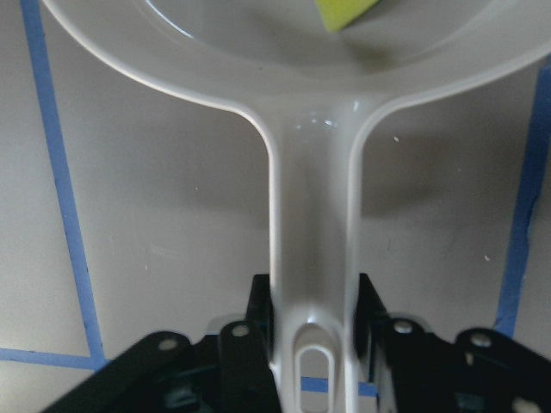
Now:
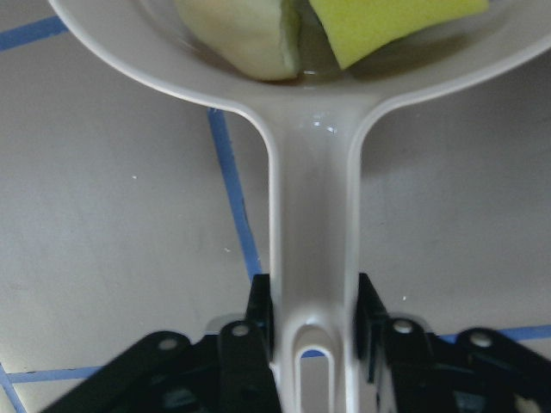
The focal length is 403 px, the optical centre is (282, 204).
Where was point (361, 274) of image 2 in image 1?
on the gripper
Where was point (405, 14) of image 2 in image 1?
out of view
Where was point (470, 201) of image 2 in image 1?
out of view
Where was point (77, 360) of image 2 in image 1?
hidden
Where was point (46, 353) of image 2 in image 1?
hidden
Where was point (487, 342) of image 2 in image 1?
on the gripper
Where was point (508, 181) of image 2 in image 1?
out of view
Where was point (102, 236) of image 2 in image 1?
hidden
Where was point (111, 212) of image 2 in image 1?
hidden
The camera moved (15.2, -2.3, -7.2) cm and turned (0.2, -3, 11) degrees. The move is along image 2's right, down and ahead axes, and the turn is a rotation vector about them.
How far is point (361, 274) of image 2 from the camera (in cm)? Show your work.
Match in image 1: it moves with the camera, so can't triangulate
Depth by eye ≈ 15.2 cm
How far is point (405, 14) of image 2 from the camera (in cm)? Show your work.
Match in image 1: out of view, so can't triangulate
Depth by eye ≈ 14.8 cm
